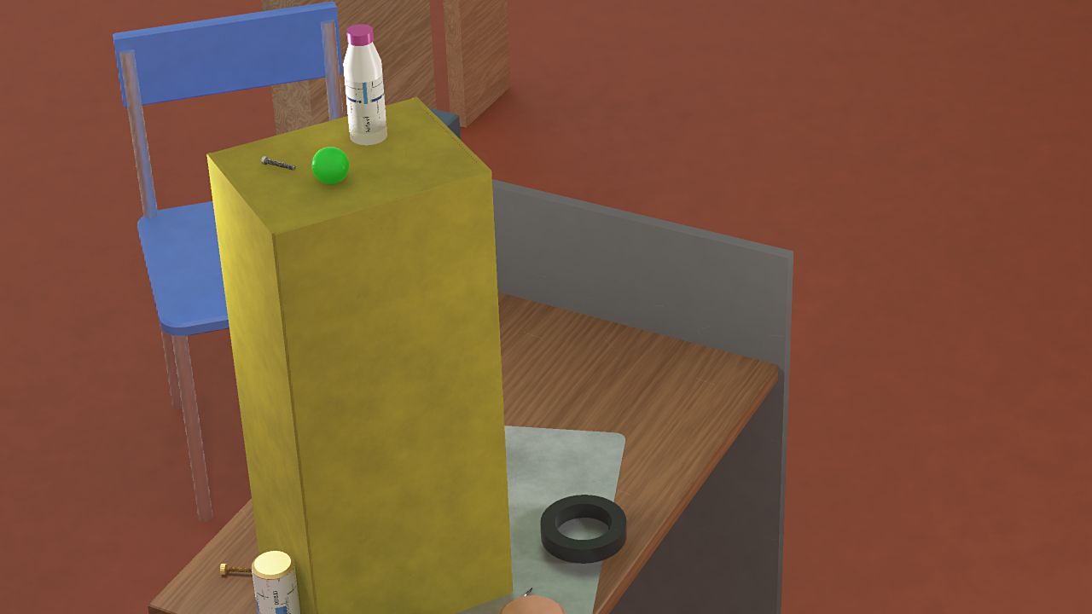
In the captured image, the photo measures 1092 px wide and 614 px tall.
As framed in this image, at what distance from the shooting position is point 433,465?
9.221 ft

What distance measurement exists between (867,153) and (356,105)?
2.995m

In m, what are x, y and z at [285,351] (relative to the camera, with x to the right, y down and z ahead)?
(-0.298, 0.051, 2.623)

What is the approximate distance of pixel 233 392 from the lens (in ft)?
15.597

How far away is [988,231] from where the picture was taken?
5.181m

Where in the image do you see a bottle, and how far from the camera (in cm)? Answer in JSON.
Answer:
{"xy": [364, 87], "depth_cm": 265.0}

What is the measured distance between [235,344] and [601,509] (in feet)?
1.887

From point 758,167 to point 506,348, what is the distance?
2.116m

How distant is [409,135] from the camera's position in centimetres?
270.9

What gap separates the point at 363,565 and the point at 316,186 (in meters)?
0.510

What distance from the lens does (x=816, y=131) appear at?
558.1 centimetres

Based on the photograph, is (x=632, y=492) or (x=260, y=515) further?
(x=632, y=492)

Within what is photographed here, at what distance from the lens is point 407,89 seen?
5039 millimetres

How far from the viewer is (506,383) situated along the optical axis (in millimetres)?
3373

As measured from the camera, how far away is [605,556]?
9.943ft

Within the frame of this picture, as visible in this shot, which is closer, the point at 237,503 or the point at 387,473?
the point at 387,473

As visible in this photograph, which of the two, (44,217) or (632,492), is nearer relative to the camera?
(632,492)

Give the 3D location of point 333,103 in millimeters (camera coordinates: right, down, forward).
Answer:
(-411, -393, 4427)
